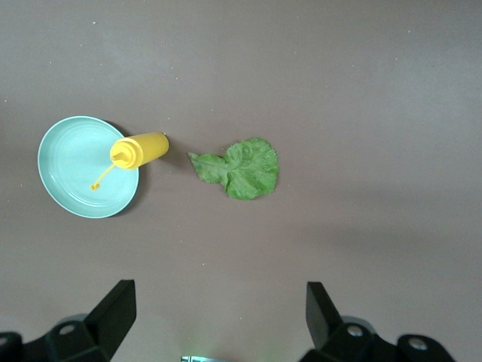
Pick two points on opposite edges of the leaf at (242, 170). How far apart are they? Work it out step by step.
Physical size ≈ 14.3 cm
Edge pixels: (204, 180), (277, 162)
Size in the image = sqrt((277 - 204)^2 + (180 - 162)^2) = 75 px
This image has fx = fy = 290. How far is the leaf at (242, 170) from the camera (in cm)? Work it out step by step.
Distance = focal length * physical size / size in the image = 290 * 14.3 / 75 = 55.3 cm
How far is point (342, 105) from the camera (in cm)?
51.5
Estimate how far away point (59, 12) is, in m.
0.510
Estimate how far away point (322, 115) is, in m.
0.521
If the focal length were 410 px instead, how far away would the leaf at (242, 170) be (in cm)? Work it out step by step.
Distance = focal length * physical size / size in the image = 410 * 14.3 / 75 = 78.2 cm
